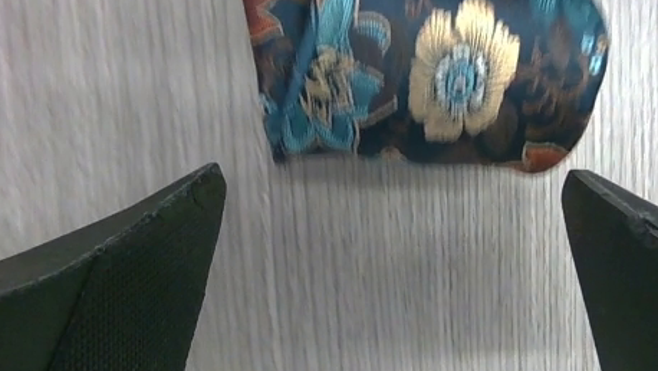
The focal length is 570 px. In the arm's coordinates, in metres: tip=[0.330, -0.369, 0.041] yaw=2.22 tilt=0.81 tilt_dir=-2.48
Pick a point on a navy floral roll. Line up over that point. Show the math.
Navy floral roll: at (415, 39)
Where the gripper would land: (401, 164)
Gap right in the image ≈ 0.004 m
Gap up in the image ≈ 0.035 m
Image right, in the arm's axes = (cos(yaw), sin(yaw)) = (cos(2.22), sin(2.22)) = (-0.605, 0.797)
Image up, in the arm's axes = (-sin(yaw), cos(yaw)) = (-0.797, -0.605)
Move = gap right × image right + gap up × image up = 0.004 × (-0.605, 0.797) + 0.035 × (-0.797, -0.605) = (-0.030, -0.018) m
Goal = tip + move = (0.330, -0.369) + (-0.030, -0.018) = (0.300, -0.387) m
Distance to move = √((-0.030)² + (-0.018)²) = 0.035 m
Already lined up (within 0.02 m)? 0.035 ≥ 0.02, so no
